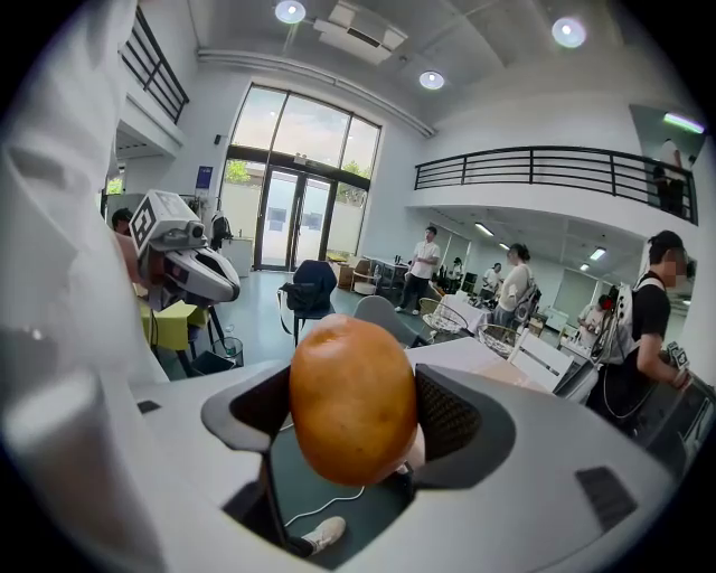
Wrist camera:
(1) How far into the scene is the spot at pixel [233, 166], counting from the camera? In feet, please.
Solution: roughly 8.7 feet
(2) Is the distance from the camera to the spot at pixel [213, 299] smaller than the distance from the camera to the spot at pixel [432, 170]? Answer yes or no.
Solution: yes
(3) Next, the distance between the spot at pixel [432, 170] and the spot at pixel [452, 215]. In feet, please.
Solution: roughly 5.9 feet
(4) So how far away from us is the spot at pixel [244, 214] in this picture? In feet, please.
Solution: roughly 10.2 feet
(5) How far off is the spot at pixel [389, 326] from whoever took this picture? In feet, please.
Solution: roughly 3.5 feet
(6) camera to the spot at pixel [452, 215] distance pls
In feet, please.
Solution: roughly 16.5 feet
